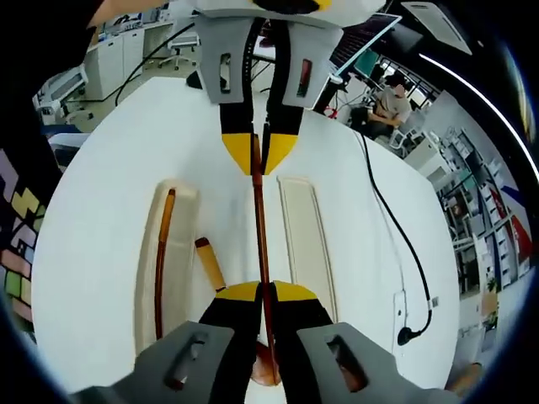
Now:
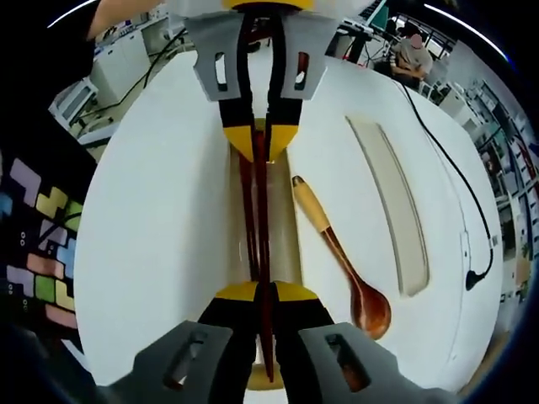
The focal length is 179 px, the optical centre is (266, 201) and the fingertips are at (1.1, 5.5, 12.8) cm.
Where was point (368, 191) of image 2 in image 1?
[280, 256]
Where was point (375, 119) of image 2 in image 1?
[312, 179]
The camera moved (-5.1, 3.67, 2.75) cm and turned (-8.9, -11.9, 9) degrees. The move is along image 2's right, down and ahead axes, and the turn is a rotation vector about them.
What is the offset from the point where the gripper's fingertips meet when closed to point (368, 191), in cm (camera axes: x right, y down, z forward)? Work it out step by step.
Match in image 1: (280, 256)
Lens distortion: too large to triangulate
Depth ≈ 16.9 cm
Right of the camera ≈ 10.9 cm
Down from the camera ≈ -1.1 cm
Offset = (right, down, depth) - fingertips = (10.9, -1.1, 16.9) - (1.1, 5.5, 12.8) = (9.8, -6.6, 4.1) cm
If I closed now, would that point be between the fingertips? no
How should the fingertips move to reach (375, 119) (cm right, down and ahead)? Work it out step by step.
Match in image 1: (312, 179)
Lens distortion: too large to triangulate
Depth ≈ 22.1 cm
Right of the camera ≈ 17.1 cm
Down from the camera ≈ -13.0 cm
Offset = (right, down, depth) - fingertips = (17.1, -13.0, 22.1) - (1.1, 5.5, 12.8) = (16.0, -18.5, 9.3) cm
If I closed now, would that point be between the fingertips? no
